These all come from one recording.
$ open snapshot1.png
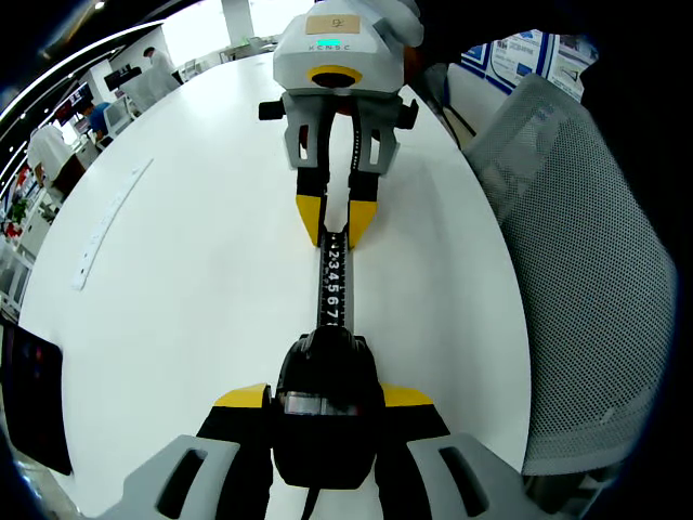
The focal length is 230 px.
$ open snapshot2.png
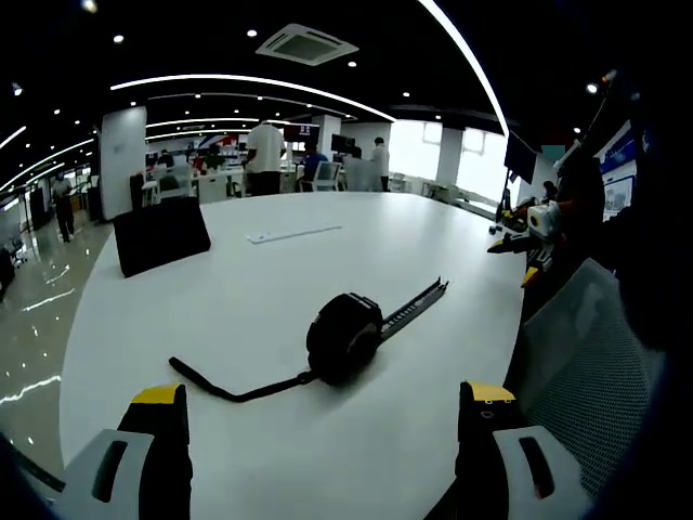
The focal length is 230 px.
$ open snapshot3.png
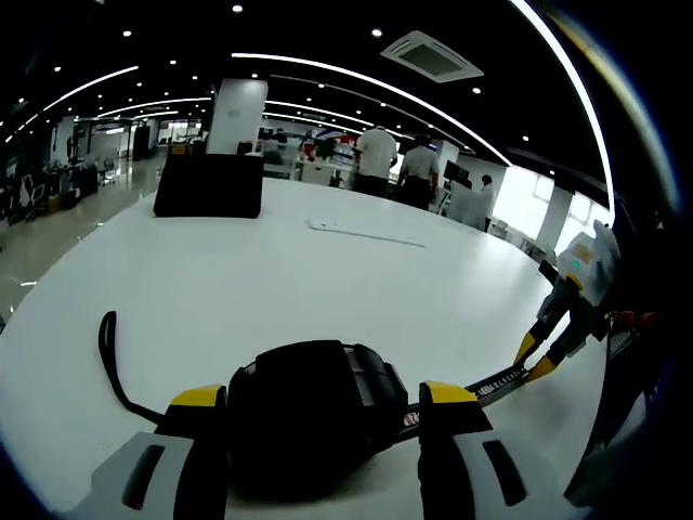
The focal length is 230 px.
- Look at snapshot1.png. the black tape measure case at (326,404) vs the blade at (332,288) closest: black tape measure case
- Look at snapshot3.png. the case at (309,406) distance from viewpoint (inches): 2.6
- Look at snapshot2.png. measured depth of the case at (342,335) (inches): 8.1
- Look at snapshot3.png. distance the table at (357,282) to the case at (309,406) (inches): 9.9
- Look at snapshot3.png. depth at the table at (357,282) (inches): 12.3
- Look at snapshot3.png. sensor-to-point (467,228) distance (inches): 45.6
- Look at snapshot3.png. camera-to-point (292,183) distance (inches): 35.1
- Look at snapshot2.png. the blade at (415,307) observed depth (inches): 14.0
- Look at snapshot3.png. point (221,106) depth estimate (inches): 151.0
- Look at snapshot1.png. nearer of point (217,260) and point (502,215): point (217,260)
